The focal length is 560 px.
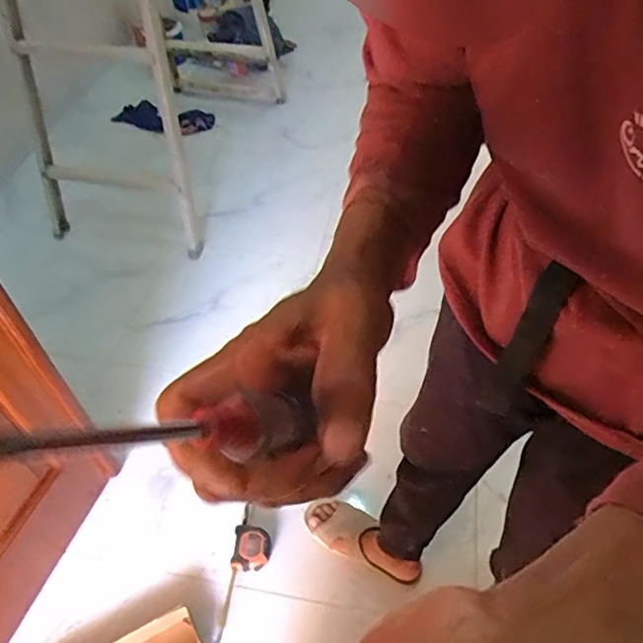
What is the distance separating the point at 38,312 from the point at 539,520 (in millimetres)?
1443

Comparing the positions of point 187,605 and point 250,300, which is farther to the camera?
point 250,300

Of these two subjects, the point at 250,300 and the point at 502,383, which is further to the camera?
the point at 250,300

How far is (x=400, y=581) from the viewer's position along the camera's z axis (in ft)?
3.69

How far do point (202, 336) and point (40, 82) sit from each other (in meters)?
0.97

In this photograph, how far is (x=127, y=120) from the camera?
2.23 meters

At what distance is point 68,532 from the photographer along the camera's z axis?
3.939 ft

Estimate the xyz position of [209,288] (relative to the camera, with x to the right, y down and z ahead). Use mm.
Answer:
(-328, -97, 1633)

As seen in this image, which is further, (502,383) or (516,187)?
(502,383)

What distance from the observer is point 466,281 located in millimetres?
513

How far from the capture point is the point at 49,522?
3.737 ft

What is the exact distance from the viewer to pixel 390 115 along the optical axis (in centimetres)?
38.0

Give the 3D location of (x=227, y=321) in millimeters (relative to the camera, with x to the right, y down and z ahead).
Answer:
(-280, -1, 1657)

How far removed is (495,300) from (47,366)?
84.1 cm

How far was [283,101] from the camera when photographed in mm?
2304

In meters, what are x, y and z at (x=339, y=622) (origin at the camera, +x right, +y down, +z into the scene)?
(0.037, 0.616, 1.140)

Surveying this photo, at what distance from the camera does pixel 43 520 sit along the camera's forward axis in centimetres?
112.0

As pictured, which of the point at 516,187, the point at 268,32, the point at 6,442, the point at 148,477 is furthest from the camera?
the point at 268,32

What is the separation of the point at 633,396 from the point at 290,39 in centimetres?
237.3

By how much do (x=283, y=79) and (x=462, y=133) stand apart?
215.0 cm

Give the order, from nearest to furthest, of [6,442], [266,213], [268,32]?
[6,442]
[266,213]
[268,32]

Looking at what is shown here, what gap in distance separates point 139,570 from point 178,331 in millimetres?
611

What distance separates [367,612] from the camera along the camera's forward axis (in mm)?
1154
